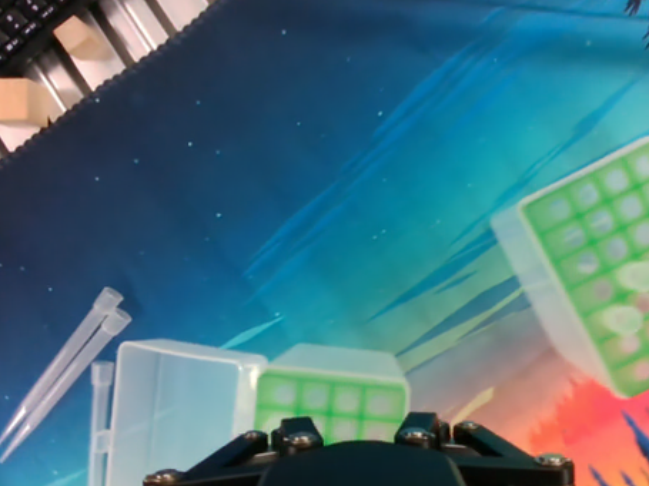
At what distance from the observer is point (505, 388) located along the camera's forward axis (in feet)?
1.580

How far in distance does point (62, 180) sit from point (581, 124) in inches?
15.74

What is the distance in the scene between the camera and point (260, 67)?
502mm

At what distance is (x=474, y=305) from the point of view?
48.5 cm

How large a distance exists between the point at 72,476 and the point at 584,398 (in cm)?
39.7

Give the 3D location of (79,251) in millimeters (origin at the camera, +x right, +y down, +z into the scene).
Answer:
(-189, 7, 513)

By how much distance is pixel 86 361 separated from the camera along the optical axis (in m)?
0.509

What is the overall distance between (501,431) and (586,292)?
17.1 cm

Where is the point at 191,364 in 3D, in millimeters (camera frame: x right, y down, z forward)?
(-102, 93, 502)

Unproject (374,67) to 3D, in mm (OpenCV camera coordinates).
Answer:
(38, -134, 495)

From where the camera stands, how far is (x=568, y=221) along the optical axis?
35.2 cm

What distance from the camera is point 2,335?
1.693 feet

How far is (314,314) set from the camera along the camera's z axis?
1.626 ft

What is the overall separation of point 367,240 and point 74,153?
9.26 inches

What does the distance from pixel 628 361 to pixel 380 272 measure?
0.642 feet

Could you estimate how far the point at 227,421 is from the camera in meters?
0.496

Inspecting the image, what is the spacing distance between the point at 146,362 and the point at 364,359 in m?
0.164

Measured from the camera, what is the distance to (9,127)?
0.520m
